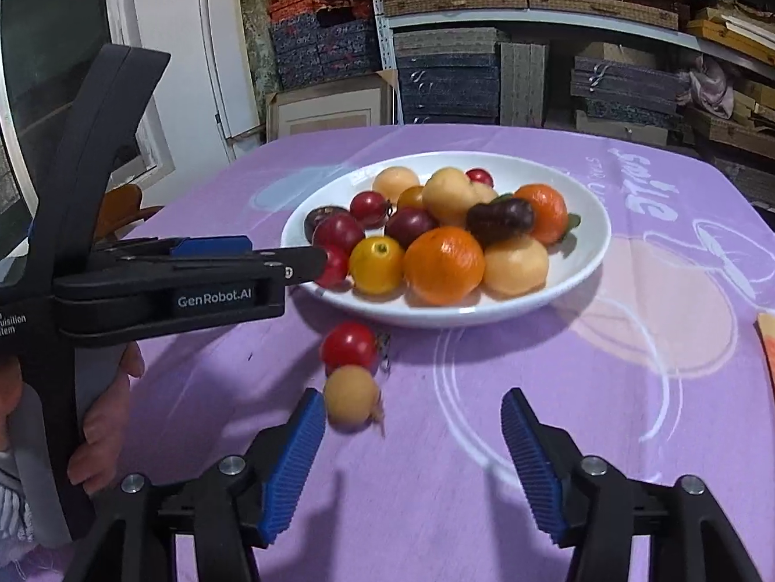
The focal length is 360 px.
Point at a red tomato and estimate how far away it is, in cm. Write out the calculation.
Position in the image: (351, 342)
Endpoints: (321, 347), (376, 345)
Size in the image = √((376 − 321)² + (347 − 345)²) = 55 px
Physical size ≈ 3.1 cm
Depth = focal length × physical size / size in the image = 360 × 3.1 / 55 = 20.3 cm
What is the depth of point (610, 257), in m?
0.260
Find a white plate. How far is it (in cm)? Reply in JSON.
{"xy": [509, 171], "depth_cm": 33.7}
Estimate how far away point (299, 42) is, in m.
1.256
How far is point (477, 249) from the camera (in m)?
0.205
